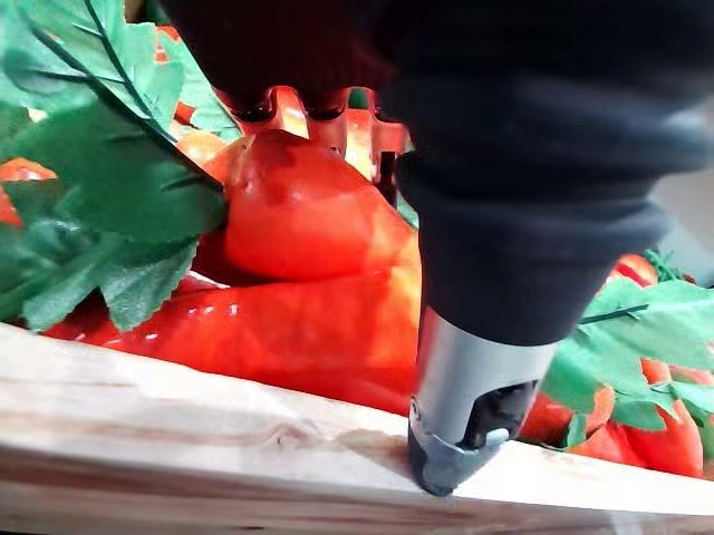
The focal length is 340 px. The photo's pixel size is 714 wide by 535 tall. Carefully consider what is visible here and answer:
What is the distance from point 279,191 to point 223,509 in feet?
0.28

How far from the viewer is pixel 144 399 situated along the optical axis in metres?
0.09

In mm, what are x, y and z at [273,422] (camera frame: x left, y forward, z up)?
(25, 91, -39)

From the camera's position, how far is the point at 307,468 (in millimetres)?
86

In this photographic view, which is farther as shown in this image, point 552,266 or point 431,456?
point 431,456

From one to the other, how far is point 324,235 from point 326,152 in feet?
0.09

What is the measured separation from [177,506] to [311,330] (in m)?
0.05

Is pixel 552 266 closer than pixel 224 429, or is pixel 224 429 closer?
pixel 552 266

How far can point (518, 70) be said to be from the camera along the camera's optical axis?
42 millimetres

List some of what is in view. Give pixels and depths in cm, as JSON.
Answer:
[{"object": "fat orange carrot", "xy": [302, 213], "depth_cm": 9.7}]

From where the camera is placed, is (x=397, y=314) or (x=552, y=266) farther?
(x=397, y=314)

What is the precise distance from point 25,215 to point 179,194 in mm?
39

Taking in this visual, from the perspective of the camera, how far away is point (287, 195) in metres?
0.10

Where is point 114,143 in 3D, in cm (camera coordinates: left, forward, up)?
(7.2, 9.7, 3.9)

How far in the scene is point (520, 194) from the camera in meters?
0.05

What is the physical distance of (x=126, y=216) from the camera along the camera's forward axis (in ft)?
0.31

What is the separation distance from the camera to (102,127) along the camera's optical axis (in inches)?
3.80

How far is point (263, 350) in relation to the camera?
10.1cm
